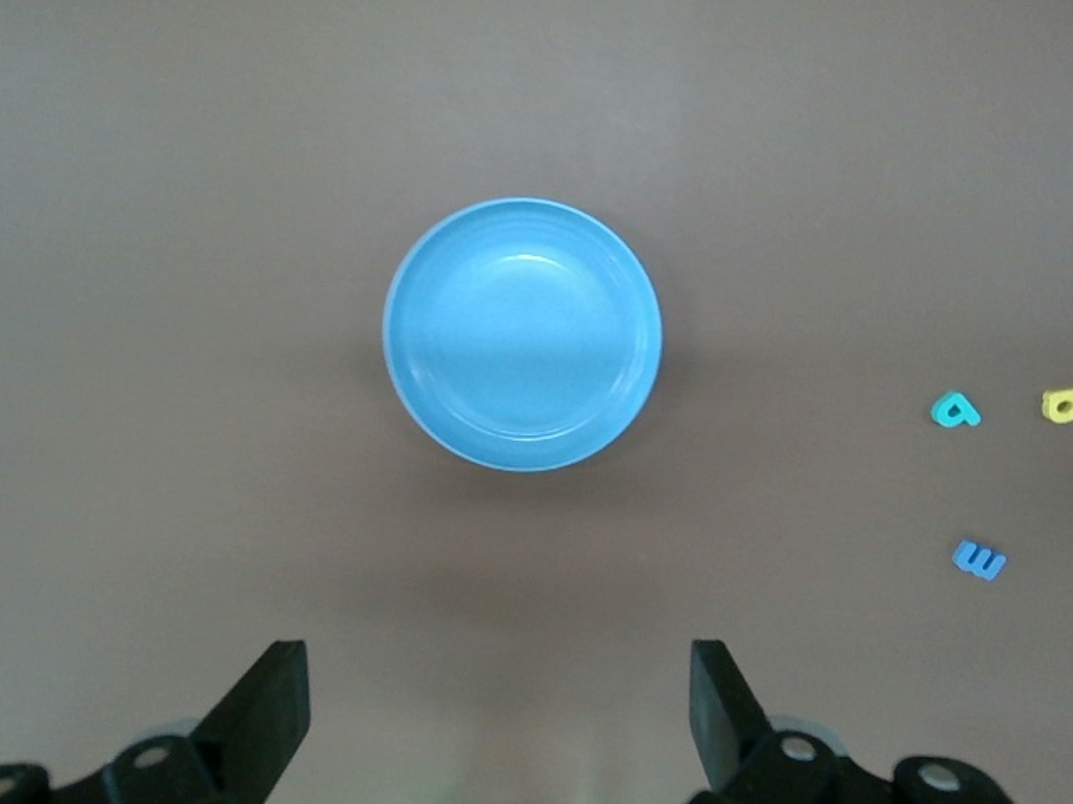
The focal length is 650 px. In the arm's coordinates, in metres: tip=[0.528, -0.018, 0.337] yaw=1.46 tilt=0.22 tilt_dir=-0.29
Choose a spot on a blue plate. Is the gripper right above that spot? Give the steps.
Blue plate: at (523, 335)
Going straight down, the gripper lands at: (545, 356)
Error right in the picture ≈ -0.016 m
Error up in the picture ≈ 0.015 m
Picture right, in the arm's axes = (cos(yaw), sin(yaw)) = (cos(1.46), sin(1.46)) = (0.111, 0.994)
Picture up, in the arm's axes = (-sin(yaw), cos(yaw)) = (-0.994, 0.111)
Move = error right * picture right + error up * picture up = -0.016 * (0.111, 0.994) + 0.015 * (-0.994, 0.111) = (-0.017, -0.014) m
Goal = tip + move = (0.528, -0.018) + (-0.017, -0.014) = (0.511, -0.032) m
Length of the move = sqrt((-0.017)^2 + (-0.014)^2) = 0.022 m
Lined up (within 0.02 m)? 0.022 >= 0.02, so no
